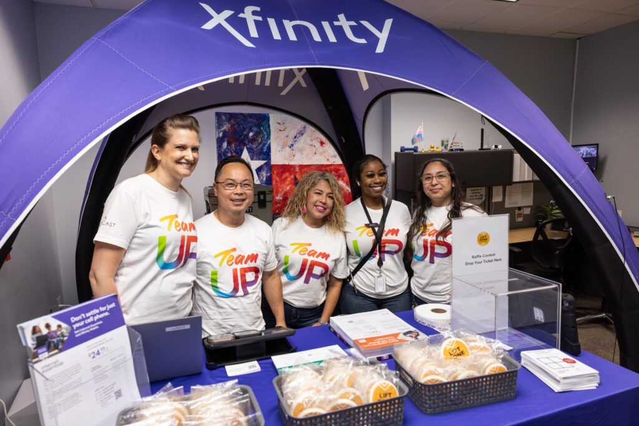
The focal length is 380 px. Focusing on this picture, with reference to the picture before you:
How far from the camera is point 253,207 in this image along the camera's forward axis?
346cm

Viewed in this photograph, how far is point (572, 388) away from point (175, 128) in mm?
1630

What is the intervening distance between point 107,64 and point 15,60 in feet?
5.79

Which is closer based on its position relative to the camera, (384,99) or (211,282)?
(211,282)

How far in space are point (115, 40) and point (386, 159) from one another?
125 inches

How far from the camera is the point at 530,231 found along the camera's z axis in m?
4.40

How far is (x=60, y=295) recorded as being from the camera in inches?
128

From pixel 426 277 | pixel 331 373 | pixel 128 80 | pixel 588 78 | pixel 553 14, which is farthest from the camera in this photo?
pixel 588 78

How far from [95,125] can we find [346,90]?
7.36 ft

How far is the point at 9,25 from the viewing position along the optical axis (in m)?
2.36

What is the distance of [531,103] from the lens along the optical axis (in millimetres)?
1802

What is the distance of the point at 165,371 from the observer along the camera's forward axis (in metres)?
1.23

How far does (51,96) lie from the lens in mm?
1208

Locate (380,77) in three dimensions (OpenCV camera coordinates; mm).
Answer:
(412, -922, 2598)

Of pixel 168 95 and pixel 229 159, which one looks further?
pixel 229 159

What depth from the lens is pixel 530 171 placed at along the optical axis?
4.35 meters

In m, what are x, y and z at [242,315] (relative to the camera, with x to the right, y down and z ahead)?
(-0.33, 0.45, 1.67)

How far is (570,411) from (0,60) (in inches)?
120

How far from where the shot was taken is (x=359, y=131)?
3.33 metres

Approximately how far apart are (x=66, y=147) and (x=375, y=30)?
1296 mm

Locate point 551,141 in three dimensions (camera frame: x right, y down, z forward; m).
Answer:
(1.06, -0.32, 1.74)

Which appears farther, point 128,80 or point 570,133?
point 570,133

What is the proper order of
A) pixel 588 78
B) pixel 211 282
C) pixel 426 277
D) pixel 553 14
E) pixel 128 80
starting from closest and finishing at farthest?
1. pixel 128 80
2. pixel 211 282
3. pixel 426 277
4. pixel 553 14
5. pixel 588 78
